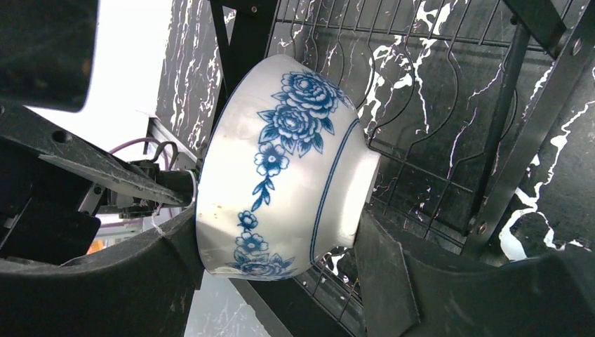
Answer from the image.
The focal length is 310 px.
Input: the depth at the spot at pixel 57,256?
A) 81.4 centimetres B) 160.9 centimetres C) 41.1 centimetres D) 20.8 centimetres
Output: D
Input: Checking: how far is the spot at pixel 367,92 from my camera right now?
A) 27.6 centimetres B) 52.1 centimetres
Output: A
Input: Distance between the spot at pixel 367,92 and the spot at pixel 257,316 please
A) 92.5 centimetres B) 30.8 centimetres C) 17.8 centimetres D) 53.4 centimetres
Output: B
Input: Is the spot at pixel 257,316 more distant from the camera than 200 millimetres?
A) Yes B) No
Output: A
